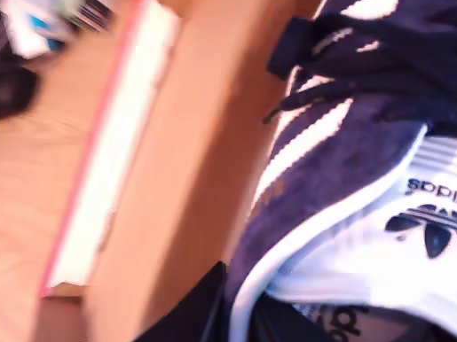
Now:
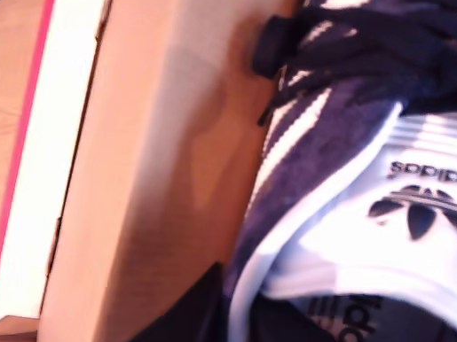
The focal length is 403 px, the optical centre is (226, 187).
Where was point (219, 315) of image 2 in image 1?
on the gripper
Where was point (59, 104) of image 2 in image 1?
[123, 131]
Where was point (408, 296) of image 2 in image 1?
moved
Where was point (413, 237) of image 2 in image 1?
moved
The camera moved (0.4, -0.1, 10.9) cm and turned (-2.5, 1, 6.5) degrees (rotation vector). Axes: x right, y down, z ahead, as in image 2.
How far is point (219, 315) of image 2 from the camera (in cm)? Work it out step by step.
Match in image 1: it moves with the camera, so can't triangulate
Depth ≈ 10.1 cm
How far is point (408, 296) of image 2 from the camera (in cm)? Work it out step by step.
Match in image 1: it moved, so can't triangulate
Depth ≈ 7.9 cm
